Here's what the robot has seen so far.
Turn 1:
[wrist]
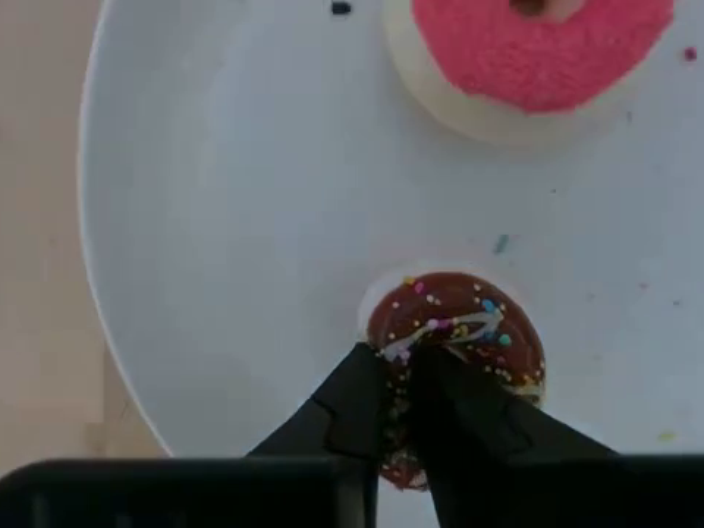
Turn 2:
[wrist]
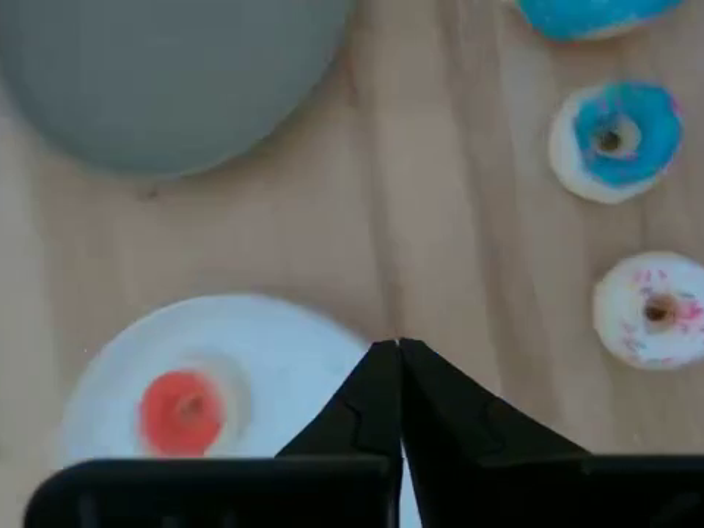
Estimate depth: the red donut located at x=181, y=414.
23.4 centimeters.
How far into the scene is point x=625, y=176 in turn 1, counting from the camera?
10.0 centimeters.
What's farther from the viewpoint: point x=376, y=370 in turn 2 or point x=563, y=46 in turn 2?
Point x=563, y=46 in turn 2.
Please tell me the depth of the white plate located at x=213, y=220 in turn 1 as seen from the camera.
11.0 centimeters.
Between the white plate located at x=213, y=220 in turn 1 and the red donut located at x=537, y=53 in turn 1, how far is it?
7.5 centimeters.
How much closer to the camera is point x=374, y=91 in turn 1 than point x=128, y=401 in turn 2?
15.2 centimeters.
